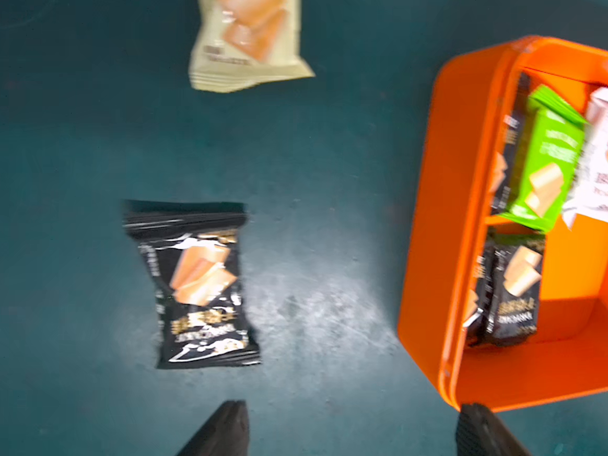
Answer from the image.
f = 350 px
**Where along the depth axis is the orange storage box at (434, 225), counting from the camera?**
183 millimeters

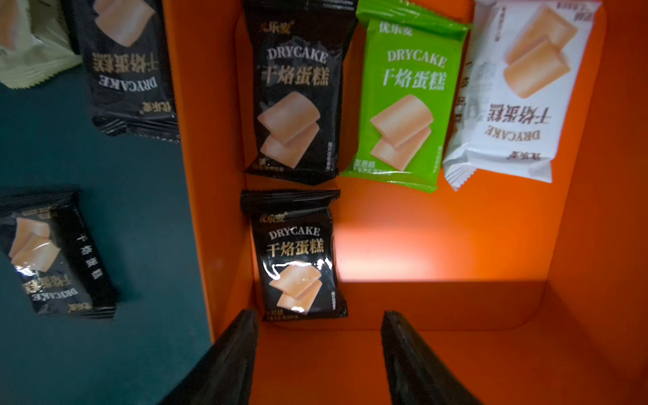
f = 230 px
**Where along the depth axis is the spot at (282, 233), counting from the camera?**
122 millimeters

